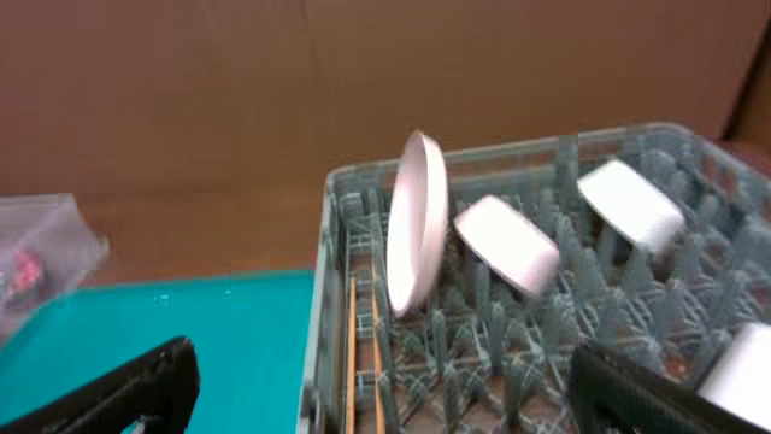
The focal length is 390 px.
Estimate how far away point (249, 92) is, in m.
0.667
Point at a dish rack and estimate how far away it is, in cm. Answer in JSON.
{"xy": [643, 303], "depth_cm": 41.3}
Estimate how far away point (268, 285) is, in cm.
53.4
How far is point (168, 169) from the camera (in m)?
0.756
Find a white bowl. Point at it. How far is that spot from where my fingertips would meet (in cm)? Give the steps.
Where the fingertips would meet: pixel (381, 359), depth ~ 9.5 cm
White bowl: pixel (407, 257), depth ~ 44.1 cm
Forward = object depth - fingertip depth = 44.1 - 9.5 = 34.6 cm
Right of the fingertips ~ 2.9 cm
Down from the fingertips ~ 1.2 cm
Total distance = sqrt(forward**2 + right**2 + down**2) = sqrt(34.6**2 + 2.9**2 + 1.2**2) = 34.7 cm
